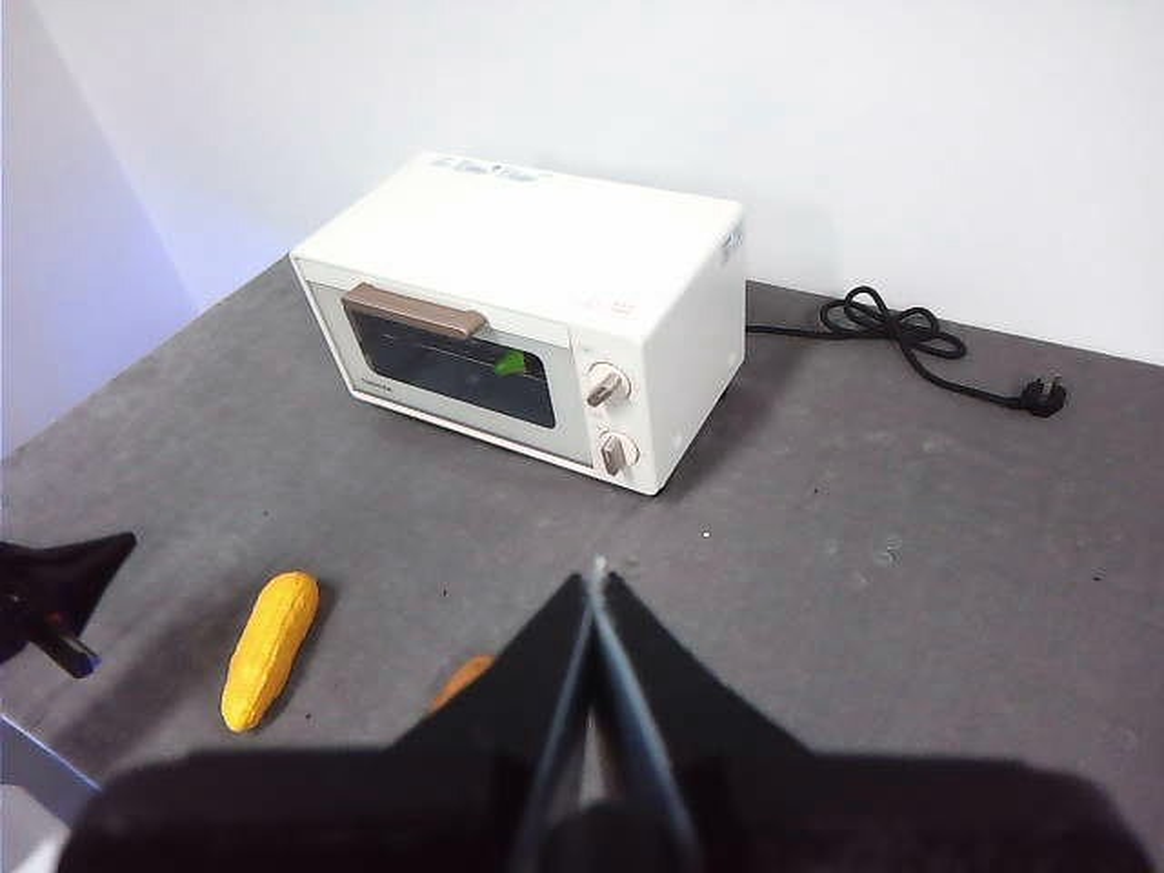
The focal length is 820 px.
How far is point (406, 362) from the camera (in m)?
0.774
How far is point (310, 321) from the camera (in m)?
1.008
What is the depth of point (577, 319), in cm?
61.9
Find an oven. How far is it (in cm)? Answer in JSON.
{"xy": [546, 237], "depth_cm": 70.3}
